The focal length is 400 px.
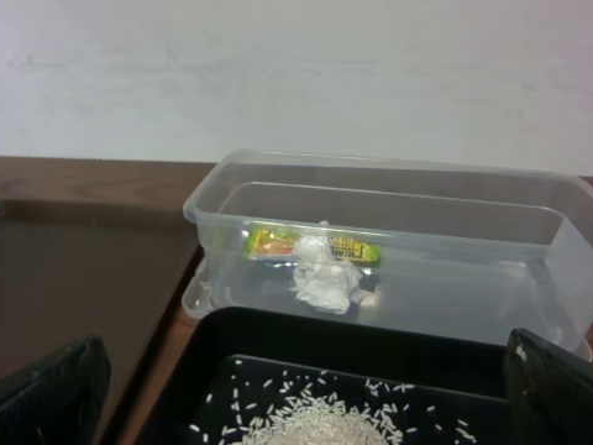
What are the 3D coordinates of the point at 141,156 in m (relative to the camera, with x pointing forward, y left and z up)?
(0.620, 0.240, 0.102)

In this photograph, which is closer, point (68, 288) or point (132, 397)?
point (132, 397)

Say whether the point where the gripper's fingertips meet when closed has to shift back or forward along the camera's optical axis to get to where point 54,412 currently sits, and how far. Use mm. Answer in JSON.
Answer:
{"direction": "back", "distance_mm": 18}

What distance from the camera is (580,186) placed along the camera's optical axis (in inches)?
12.67

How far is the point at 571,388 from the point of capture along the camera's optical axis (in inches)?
2.84

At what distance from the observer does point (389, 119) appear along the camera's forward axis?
561mm

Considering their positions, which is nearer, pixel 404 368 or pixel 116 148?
pixel 404 368

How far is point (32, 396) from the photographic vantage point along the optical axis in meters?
0.070

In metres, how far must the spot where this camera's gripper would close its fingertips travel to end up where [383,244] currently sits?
0.180

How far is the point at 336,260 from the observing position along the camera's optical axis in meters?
0.295

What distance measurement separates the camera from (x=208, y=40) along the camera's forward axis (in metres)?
0.525

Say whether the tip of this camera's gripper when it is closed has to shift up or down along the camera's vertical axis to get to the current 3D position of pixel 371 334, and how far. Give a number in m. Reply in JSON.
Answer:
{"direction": "down", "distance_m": 0.040}

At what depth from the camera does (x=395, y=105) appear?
55.0 centimetres

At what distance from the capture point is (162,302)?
350mm

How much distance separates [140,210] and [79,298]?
0.142 meters

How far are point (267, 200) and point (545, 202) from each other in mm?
250

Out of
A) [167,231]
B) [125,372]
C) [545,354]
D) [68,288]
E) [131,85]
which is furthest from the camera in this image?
[131,85]

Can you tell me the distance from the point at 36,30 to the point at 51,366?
2.032 feet

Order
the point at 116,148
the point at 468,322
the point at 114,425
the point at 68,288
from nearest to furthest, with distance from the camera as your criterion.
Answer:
the point at 114,425 < the point at 468,322 < the point at 68,288 < the point at 116,148

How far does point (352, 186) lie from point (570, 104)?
0.373 m

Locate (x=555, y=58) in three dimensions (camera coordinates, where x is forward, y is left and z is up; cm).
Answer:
(50.5, -33.1, 20.9)

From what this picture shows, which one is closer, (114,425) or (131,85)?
(114,425)

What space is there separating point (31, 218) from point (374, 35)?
1.549 feet

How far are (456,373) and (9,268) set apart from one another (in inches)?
15.94

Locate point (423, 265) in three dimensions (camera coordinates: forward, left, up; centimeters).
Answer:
(28.7, -9.1, -3.1)

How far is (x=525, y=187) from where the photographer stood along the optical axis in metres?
0.350

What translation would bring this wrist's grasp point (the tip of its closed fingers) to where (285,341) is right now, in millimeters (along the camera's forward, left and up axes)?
(190, 8, -50)
